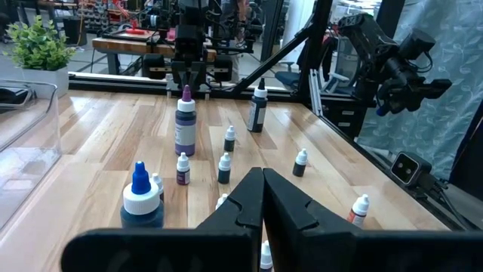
finger alignment to the blue-tipped bottle at (x=141, y=208): 9 centimeters to the left, 6 centimeters down
the blue-tipped bottle at (x=141, y=208) approach-axis distance ahead of gripper: 6 centimeters
distance, fingertips to the small bottle at (x=259, y=98): 42 centimeters
